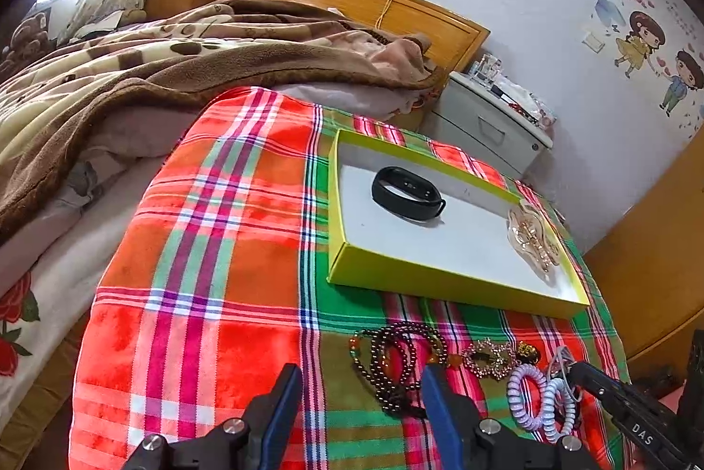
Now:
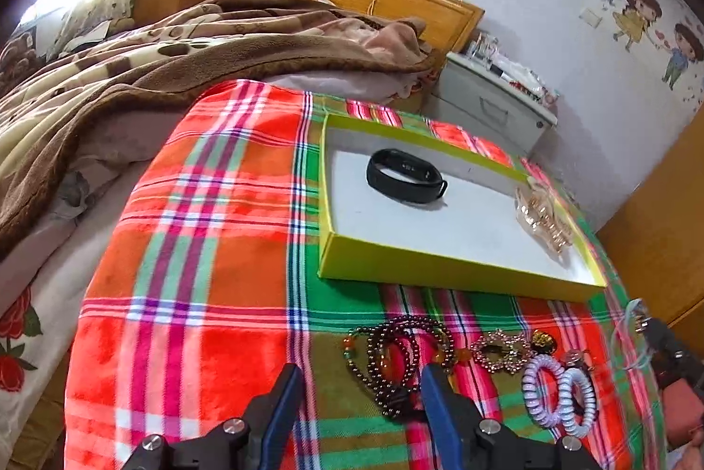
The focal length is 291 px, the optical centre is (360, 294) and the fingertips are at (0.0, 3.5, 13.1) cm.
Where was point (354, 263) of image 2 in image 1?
[361, 272]
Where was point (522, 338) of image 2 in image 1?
[508, 347]
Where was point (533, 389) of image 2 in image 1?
[517, 395]
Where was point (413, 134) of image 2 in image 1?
[415, 153]
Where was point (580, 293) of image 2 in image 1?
[564, 309]
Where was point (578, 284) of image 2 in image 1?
[563, 301]
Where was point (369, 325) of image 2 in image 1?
[373, 328]
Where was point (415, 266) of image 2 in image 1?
[416, 277]
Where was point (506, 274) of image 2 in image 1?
[496, 289]
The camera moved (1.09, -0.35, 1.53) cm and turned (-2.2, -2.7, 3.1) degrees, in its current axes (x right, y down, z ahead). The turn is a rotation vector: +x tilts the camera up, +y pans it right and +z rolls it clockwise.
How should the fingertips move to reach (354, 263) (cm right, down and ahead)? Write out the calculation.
In image 1: (361, 272)
Lens distortion: small
With the camera's turn undone = (361, 272) rotated by (2.2, 2.7, -3.1) degrees = (373, 260)
Disparity in x = 373 − 354 = 19 px
Pixels from centre = 373 − 360 = 13 px
Depth = (focal length × move right − pixels from centre × move ahead) / disparity = (291 × 1.09 − 13 × 1.53) / 19 = (317.19 − 19.89) / 19 = 297.3 / 19 = 15.6 cm
Right of the camera = (x − centre x) × depth / focal length = (354 − 360) × 15.6 / 291 = -0.3 cm
Down from the camera = (y − centre y) × depth / focal length = (263 − 294) × 15.6 / 291 = -1.7 cm
From the fingertips = (right, down, depth) − fingertips = (-0.3, -1.7, 15.6) − (0.0, 3.5, 13.1) = (-0.3, -5.2, 2.5) cm
Between the fingers? no
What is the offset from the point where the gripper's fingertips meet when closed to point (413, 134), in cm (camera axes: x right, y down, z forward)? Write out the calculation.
In image 1: (415, 153)
Lens distortion: too large to triangulate
Estimated depth ≈ 23.6 cm
Right of the camera ≈ 4.8 cm
Down from the camera ≈ -14.8 cm
From the fingertips = (right, down, depth) − fingertips = (4.8, -14.8, 23.6) − (0.0, 3.5, 13.1) = (4.8, -18.3, 10.5) cm
Between the fingers? no
